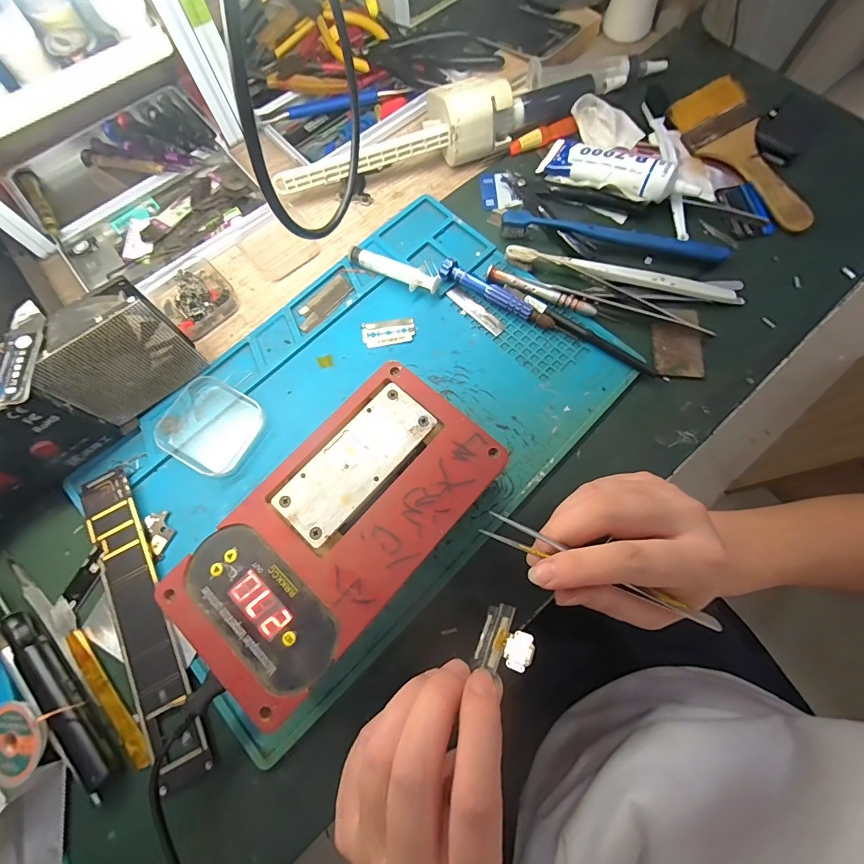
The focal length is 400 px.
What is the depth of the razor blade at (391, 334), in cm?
32.5
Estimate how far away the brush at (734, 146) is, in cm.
35.9
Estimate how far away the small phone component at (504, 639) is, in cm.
19.8
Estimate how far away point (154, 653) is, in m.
0.260
